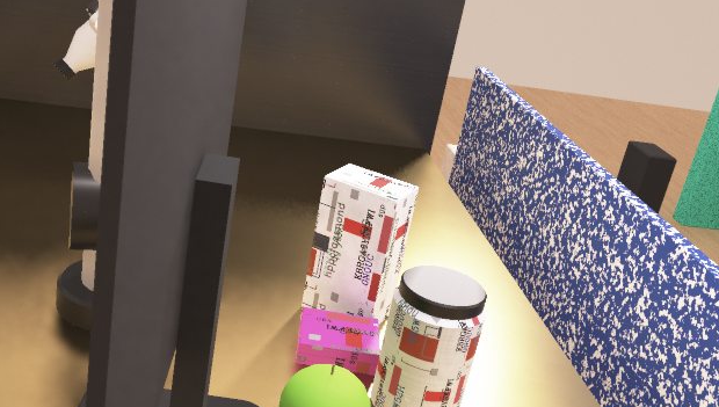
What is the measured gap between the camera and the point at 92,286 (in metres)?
0.880

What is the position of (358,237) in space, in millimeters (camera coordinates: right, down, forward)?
(-1, 38, 944)

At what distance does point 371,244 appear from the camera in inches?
36.99

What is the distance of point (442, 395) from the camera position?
31.61 inches

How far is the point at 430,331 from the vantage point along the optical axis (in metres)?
0.775

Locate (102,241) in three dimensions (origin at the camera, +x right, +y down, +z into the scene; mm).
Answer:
(-99, 15, 322)

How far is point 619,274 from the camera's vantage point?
1.053 metres

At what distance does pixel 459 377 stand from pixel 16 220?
24.20 inches

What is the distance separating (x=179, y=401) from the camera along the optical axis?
0.637 m

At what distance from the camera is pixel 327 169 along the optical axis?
1.459 m

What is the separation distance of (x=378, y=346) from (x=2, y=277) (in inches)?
16.90

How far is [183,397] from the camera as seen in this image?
2.084 feet

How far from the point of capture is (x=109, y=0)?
2.502 feet

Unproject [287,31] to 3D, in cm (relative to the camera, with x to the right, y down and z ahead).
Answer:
(-13.1, -30.9, 153.3)
